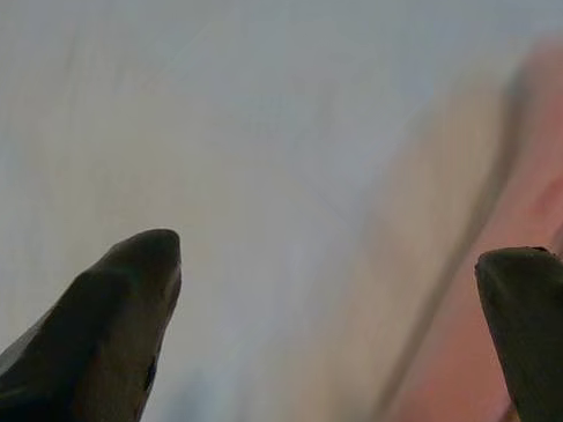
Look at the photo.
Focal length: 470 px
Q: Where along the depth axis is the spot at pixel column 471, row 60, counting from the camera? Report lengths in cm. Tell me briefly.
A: Roughly 43.2 centimetres.
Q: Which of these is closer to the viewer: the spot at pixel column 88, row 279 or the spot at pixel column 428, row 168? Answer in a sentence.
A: The spot at pixel column 88, row 279 is closest.
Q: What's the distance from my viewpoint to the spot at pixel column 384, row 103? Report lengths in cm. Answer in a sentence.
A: It's roughly 37.9 centimetres from the lens.
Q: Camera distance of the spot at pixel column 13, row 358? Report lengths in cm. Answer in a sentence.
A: It's about 6.2 centimetres away.
